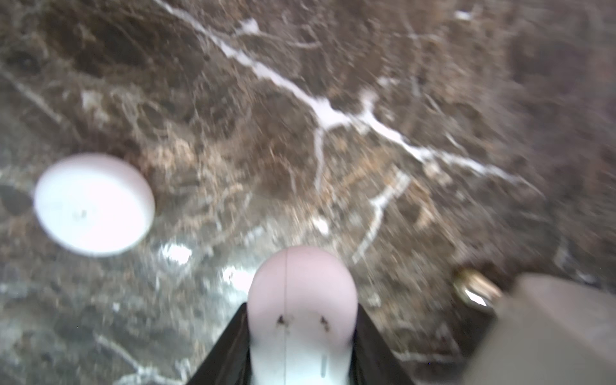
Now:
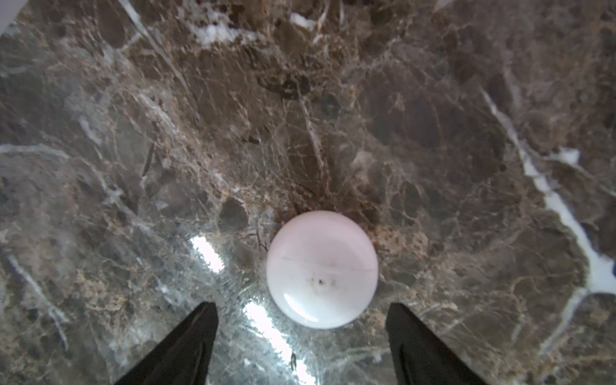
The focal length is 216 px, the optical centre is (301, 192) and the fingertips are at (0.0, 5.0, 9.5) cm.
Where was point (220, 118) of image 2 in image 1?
out of view
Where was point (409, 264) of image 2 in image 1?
[186, 169]
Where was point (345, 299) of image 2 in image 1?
[114, 217]
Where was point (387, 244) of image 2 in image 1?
[159, 162]
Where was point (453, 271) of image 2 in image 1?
[221, 159]
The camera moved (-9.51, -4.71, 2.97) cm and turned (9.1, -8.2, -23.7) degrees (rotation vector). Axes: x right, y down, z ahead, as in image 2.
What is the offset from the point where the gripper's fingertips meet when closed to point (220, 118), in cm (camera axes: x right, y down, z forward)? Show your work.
In image 1: out of view, so can't triangulate
Estimated depth: about 10.2 cm
Right of the camera: about -3.8 cm
Down from the camera: about -3.3 cm
Offset = (right, down, depth) - fingertips = (-3.8, -3.3, 10.2) - (0.0, 5.0, 9.5) = (-3.8, -8.3, 0.7) cm
Between the fingers? no
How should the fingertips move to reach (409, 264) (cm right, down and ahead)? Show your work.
In image 1: (186, 169)
Lens distortion: small
With the camera's turn undone = (186, 169) rotated by (-9.1, 8.2, 23.7) degrees = (235, 168)
Shift in x = 235 - 409 = -174 px
Pixels from centre = 235 - 301 = -66 px
Depth = (focal length * move right - pixels from centre * move ahead) / shift = (216 * (-9.51) - (-66) * 2.97) / (-174) = (-2054.16 - (-196.02)) / (-174) = -1858.14 / (-174) = 10.7 cm
Right of the camera: about 5.3 cm
Down from the camera: about 3.3 cm
Offset = (right, down, depth) - fingertips = (5.3, 3.3, 10.7) - (0.0, 5.0, 9.5) = (5.3, -1.7, 1.2) cm
Between the fingers? no
